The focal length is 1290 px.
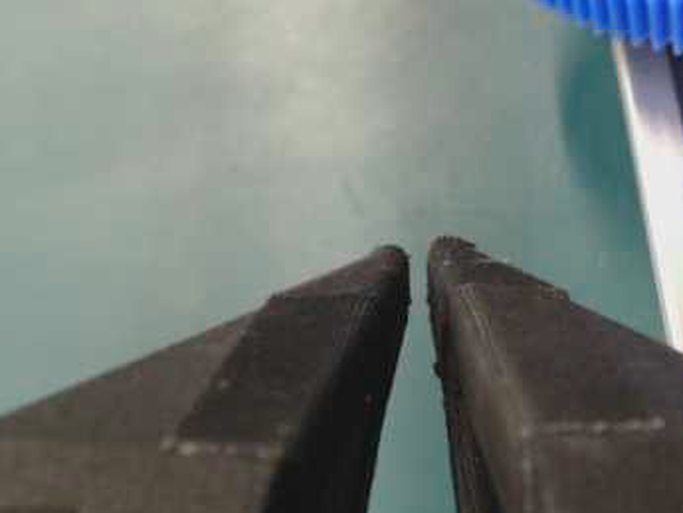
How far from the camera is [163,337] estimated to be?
1.025ft

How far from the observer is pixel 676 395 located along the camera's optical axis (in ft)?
0.307

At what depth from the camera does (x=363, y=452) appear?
0.136m

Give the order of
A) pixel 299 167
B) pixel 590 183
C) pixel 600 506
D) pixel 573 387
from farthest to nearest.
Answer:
1. pixel 299 167
2. pixel 590 183
3. pixel 573 387
4. pixel 600 506

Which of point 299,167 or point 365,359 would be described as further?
point 299,167

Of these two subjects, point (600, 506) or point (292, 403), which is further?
point (292, 403)

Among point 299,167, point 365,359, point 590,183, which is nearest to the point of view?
point 365,359

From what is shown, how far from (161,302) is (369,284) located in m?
0.186

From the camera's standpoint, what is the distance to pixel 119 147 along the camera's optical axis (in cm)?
35.6

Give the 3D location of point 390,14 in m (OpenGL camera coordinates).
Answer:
(0.014, 0.068, -0.359)

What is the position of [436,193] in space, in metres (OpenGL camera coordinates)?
(0.023, 0.016, -0.317)

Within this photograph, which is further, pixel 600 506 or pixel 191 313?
pixel 191 313

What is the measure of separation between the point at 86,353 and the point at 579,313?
21.2 cm

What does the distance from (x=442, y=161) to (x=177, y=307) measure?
2.95 inches

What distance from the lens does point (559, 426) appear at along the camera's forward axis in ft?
0.291

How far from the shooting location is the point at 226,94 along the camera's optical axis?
14.08 inches

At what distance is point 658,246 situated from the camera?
262mm

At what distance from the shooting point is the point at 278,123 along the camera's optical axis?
1.133 ft

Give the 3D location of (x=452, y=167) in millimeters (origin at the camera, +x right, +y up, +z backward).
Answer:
(28, 22, -320)

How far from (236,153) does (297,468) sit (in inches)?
9.92

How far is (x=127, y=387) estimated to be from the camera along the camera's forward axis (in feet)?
0.330

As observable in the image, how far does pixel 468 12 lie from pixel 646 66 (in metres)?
0.074

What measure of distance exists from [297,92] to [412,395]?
0.342ft
